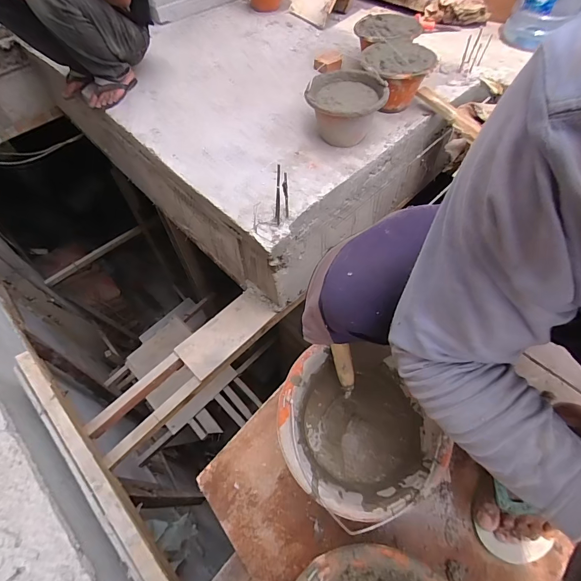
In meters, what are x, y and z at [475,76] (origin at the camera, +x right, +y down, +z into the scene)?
(0.752, -0.877, 1.349)

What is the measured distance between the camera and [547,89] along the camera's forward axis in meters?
0.149

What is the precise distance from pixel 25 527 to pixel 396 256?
0.879 m

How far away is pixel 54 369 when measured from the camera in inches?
76.11

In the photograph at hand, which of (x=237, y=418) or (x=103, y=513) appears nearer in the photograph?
(x=103, y=513)

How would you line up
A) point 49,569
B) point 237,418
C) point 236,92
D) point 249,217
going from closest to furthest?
point 49,569 < point 249,217 < point 236,92 < point 237,418

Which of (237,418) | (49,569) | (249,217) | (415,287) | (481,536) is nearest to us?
(415,287)

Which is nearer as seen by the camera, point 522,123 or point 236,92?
point 522,123

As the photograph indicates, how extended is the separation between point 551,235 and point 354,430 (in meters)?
0.516

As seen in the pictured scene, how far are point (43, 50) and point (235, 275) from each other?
1141 mm

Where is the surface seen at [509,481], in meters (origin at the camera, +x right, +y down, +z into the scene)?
(0.166, 0.144, 0.271)

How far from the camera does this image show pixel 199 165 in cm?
112.3

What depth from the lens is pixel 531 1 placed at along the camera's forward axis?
1.322 m

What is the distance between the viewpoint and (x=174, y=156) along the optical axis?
1.156 metres

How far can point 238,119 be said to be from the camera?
119.7cm

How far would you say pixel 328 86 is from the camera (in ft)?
3.572

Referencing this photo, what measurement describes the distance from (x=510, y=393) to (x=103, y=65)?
1.593m

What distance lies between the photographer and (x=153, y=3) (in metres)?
1.590

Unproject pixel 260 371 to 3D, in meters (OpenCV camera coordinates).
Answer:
(-0.207, 0.544, 2.367)

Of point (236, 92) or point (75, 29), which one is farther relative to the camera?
point (236, 92)

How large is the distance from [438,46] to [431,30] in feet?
0.523

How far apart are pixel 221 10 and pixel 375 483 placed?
220.9 cm

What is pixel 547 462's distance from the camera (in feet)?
0.803
